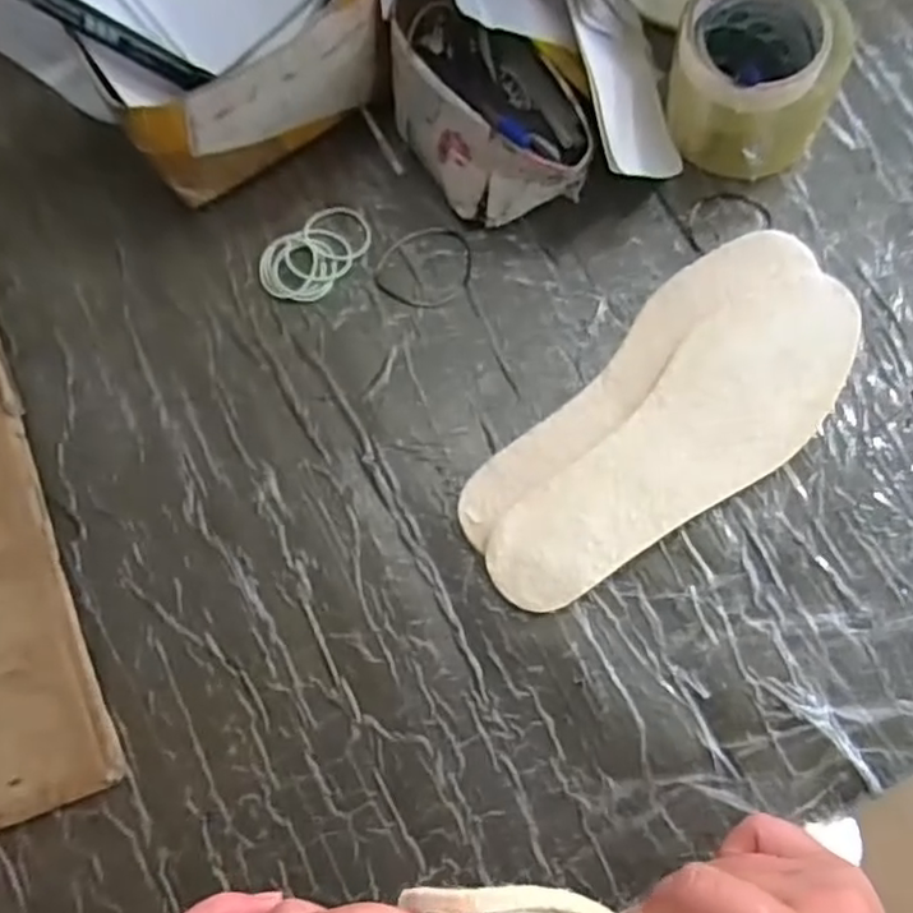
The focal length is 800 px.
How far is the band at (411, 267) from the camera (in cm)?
52.6
